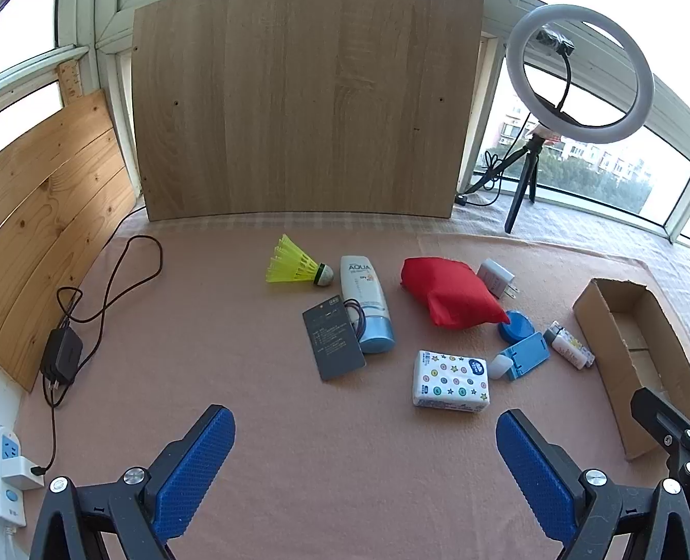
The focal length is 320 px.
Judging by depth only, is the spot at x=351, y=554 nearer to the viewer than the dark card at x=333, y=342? yes
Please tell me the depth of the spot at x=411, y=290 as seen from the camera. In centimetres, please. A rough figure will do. about 38 centimetres
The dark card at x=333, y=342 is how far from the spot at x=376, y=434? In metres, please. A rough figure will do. about 0.11 metres
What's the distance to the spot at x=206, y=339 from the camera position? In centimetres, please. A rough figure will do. about 34 centimetres
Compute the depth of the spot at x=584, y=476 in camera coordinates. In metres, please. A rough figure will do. about 0.05 metres
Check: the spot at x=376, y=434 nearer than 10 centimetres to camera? no
